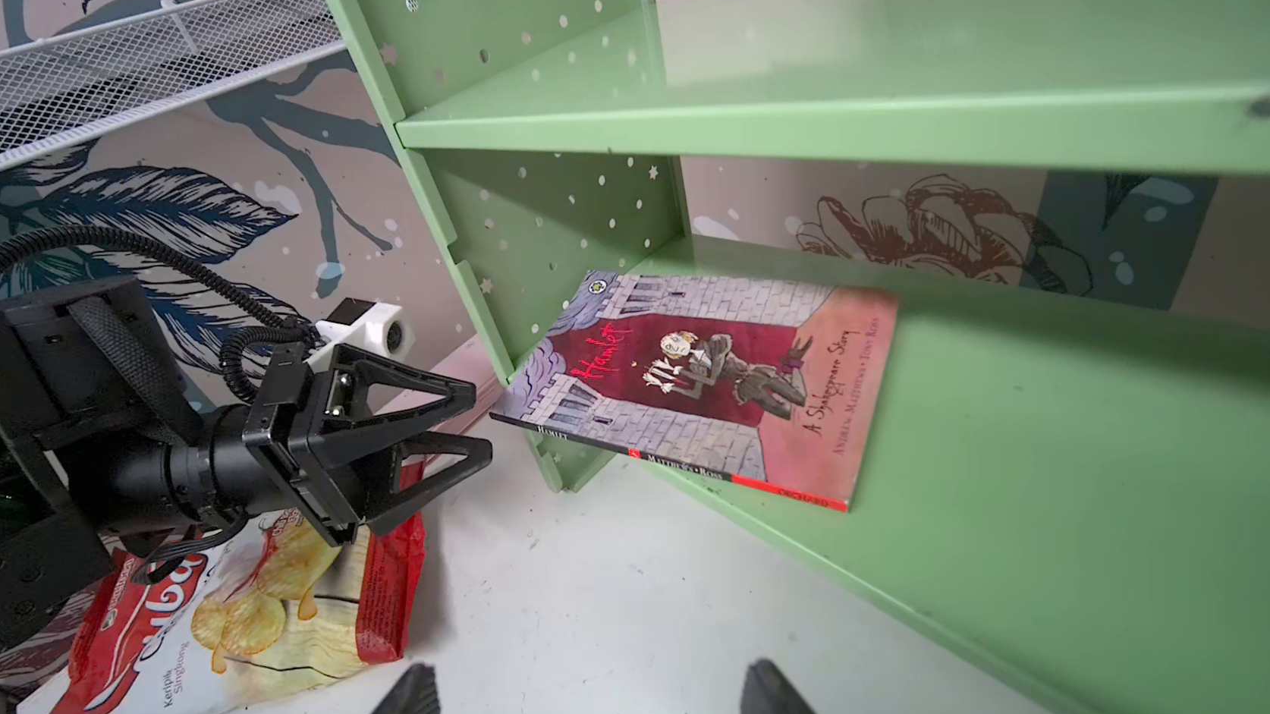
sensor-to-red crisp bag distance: 0.342 metres.
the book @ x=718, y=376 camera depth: 0.270 metres.
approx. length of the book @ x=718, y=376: 0.195 metres.
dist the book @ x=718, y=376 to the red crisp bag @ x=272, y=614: 0.325 metres.
